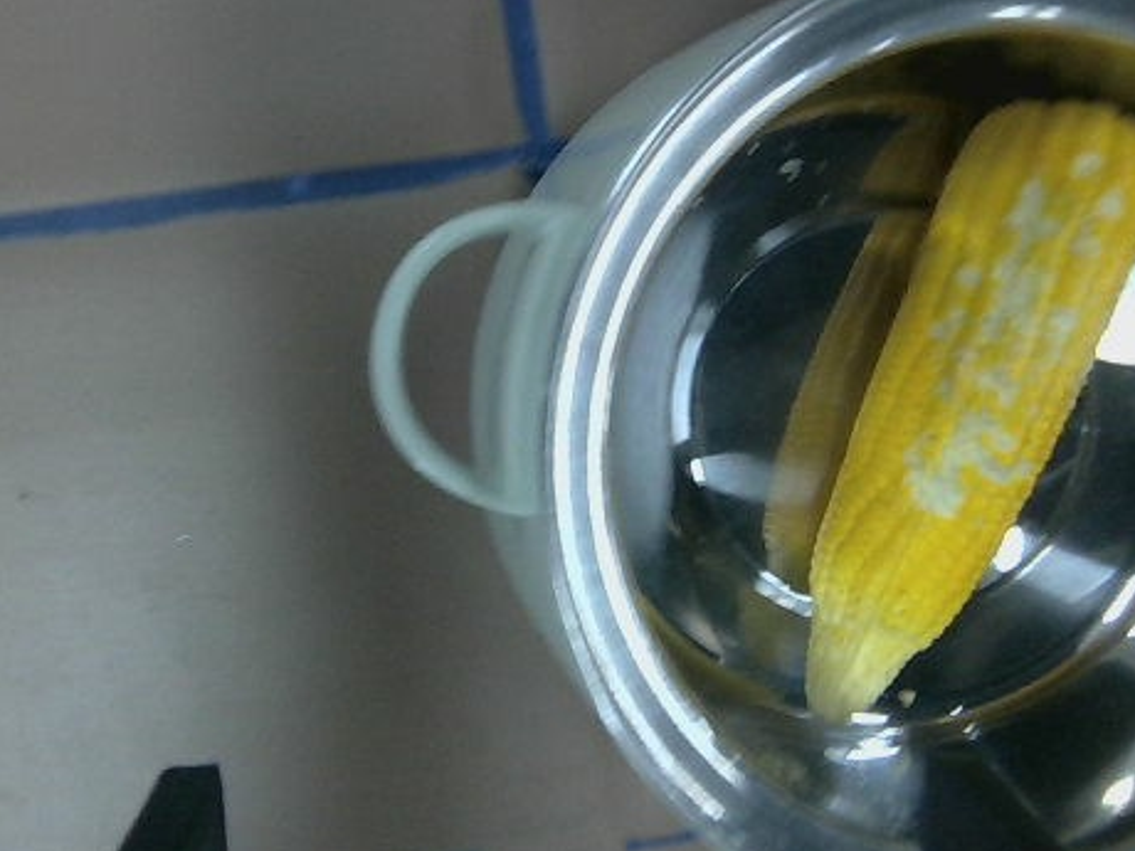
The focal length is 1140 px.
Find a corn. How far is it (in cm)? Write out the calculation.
Position in the image: (1042, 223)
Endpoints: (822, 716), (1091, 104)
Size in the image = √((1091 − 822)² + (716 − 104)²) = 669 px
Actual size ≈ 18.1 cm
Depth = focal length × actual size / size in the image = 1140 × 18.1 / 669 = 30.8 cm
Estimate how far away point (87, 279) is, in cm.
36.8
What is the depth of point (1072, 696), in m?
0.34
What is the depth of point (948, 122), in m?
0.32
